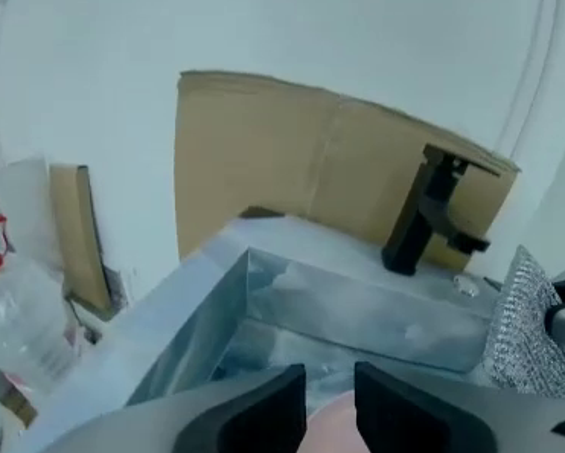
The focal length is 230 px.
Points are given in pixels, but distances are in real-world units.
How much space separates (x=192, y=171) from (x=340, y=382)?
1.389ft

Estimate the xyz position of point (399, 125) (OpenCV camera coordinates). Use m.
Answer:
(0.161, -0.148, 0.291)

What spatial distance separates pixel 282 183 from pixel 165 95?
29.5cm

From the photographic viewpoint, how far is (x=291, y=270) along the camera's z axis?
0.900 feet

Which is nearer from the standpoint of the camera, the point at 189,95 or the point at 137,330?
the point at 137,330

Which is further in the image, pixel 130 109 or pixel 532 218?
pixel 130 109

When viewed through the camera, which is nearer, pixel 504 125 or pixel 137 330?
pixel 137 330

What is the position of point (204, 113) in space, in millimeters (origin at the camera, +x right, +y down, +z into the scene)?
(-134, -191, 378)

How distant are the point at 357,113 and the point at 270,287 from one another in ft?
0.888

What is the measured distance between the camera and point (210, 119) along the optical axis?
0.378 metres

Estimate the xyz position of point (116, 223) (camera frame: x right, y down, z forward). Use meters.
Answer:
(-0.437, -0.017, 0.561)

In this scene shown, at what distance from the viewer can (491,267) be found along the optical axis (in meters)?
0.330

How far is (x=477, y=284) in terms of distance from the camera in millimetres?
282

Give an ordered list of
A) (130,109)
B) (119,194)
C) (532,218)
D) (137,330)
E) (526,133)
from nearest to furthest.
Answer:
1. (137,330)
2. (526,133)
3. (532,218)
4. (130,109)
5. (119,194)

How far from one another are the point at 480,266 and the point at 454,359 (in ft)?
0.637

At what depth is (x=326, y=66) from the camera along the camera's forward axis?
32.5cm

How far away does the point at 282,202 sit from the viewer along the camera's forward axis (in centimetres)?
38.8

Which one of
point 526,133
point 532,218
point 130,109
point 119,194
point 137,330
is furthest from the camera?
point 119,194

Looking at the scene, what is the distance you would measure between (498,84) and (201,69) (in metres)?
0.497

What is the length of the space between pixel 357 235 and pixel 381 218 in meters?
0.049

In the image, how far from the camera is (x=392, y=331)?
0.878ft

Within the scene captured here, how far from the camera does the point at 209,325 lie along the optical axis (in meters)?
0.217

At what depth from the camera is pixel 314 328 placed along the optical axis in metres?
0.303
